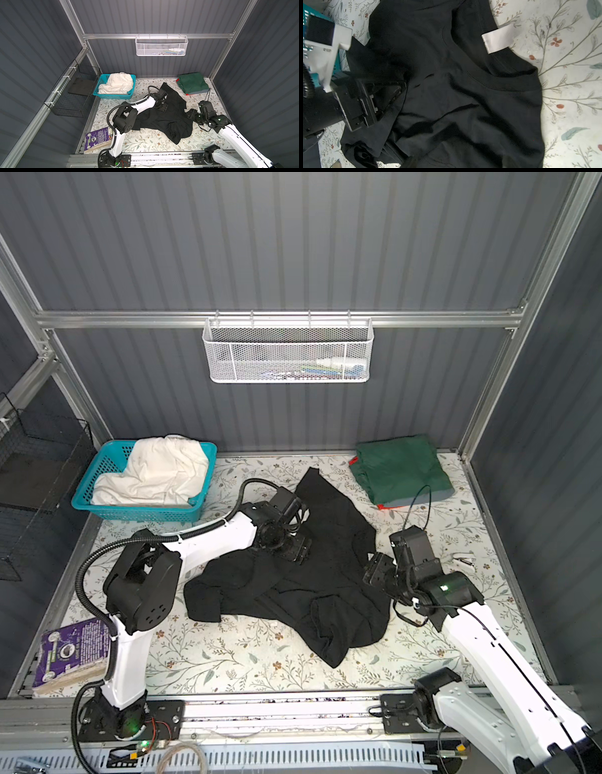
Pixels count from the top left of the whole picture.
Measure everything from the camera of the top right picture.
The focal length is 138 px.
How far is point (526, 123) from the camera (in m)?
0.194
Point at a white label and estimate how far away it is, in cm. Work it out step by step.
Pixel: (499, 37)
Endpoints: (485, 45), (518, 30)
Size in pixels = √((518 − 485)² + (45 − 30)²) = 36 px
Actual size ≈ 5.2 cm
Depth = focal length × actual size ÷ size in pixels = 138 × 5.2 ÷ 36 = 19.9 cm
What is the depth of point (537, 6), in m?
0.193
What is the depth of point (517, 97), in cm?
19.9
